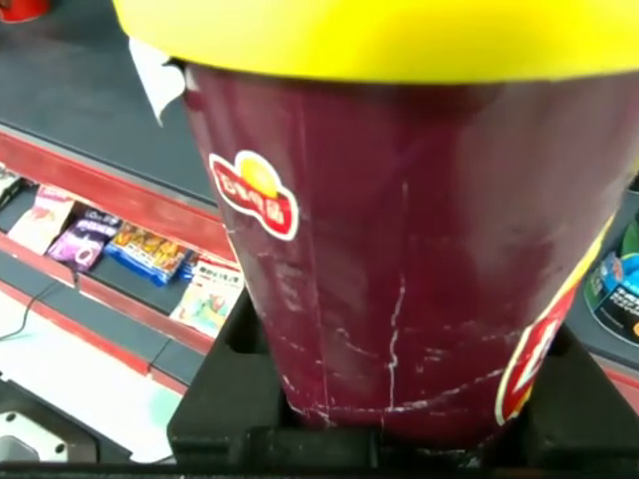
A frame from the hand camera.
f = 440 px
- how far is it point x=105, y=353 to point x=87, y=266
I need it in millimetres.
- ~519 mm
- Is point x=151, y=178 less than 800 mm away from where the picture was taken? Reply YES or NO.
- YES.
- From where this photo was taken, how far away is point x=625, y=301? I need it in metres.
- It's about 0.238 m away.
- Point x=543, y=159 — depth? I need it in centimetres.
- I'd say 4.2 cm.
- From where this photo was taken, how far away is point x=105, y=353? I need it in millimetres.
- That's 1262 mm.
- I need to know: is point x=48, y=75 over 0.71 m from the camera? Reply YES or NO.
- NO.
